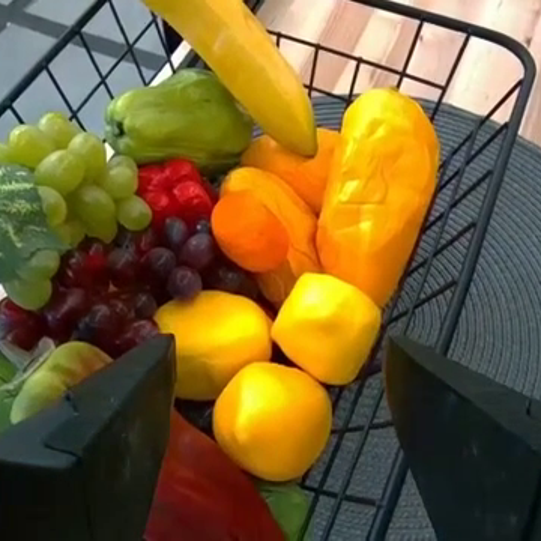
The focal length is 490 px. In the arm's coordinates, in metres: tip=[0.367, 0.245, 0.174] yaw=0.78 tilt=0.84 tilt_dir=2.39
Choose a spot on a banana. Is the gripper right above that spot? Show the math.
Banana: at (217, 23)
Where the gripper would land: (284, 439)
Gap right in the image ≈ -0.029 m
Gap up in the image ≈ 0.211 m
Image right, in the arm's axes = (cos(yaw), sin(yaw)) = (cos(0.78), sin(0.78)) = (0.711, 0.703)
Image up, in the arm's axes = (-sin(yaw), cos(yaw)) = (-0.703, 0.711)
Move = gap right · image right + gap up · image up = -0.029 · (0.711, 0.703) + 0.211 · (-0.703, 0.711) = (-0.169, 0.130) m
New position = tip + move = (0.367, 0.245) + (-0.169, 0.130) = (0.198, 0.375) m
Length of the move = √((-0.169)² + 0.130²) = 0.213 m
Lined up (within 0.02 m)? 0.213 ≥ 0.02, so no
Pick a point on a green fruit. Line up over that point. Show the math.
Green fruit: at (176, 119)
Where the gripper would land: (284, 439)
Gap right in the image ≈ -0.055 m
Gap up in the image ≈ 0.179 m
Image right, in the arm's axes = (cos(yaw), sin(yaw)) = (cos(0.78), sin(0.78)) = (0.711, 0.703)
Image up, in the arm's axes = (-sin(yaw), cos(yaw)) = (-0.703, 0.711)
Move = gap right · image right + gap up · image up = -0.055 · (0.711, 0.703) + 0.179 · (-0.703, 0.711) = (-0.165, 0.089) m
New position = tip + move = (0.367, 0.245) + (-0.165, 0.089) = (0.202, 0.334) m
Length of the move = √((-0.165)² + 0.089²) = 0.187 m
Lined up before moving (within 0.02 m)? 0.187 ≥ 0.02, so no
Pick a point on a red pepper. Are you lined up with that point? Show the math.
Red pepper: at (176, 193)
Where the gripper would land: (284, 439)
Gap right in the image ≈ -0.054 m
Gap up in the image ≈ 0.134 m
Image right, in the arm's axes = (cos(yaw), sin(yaw)) = (cos(0.78), sin(0.78)) = (0.711, 0.703)
Image up, in the arm's axes = (-sin(yaw), cos(yaw)) = (-0.703, 0.711)
Move = gap right · image right + gap up · image up = -0.054 · (0.711, 0.703) + 0.134 · (-0.703, 0.711) = (-0.133, 0.057) m
New position = tip + move = (0.367, 0.245) + (-0.133, 0.057) = (0.234, 0.302) m
Length of the move = √((-0.133)² + 0.057²) = 0.145 m
Lined up (within 0.02 m)? 0.145 ≥ 0.02, so no
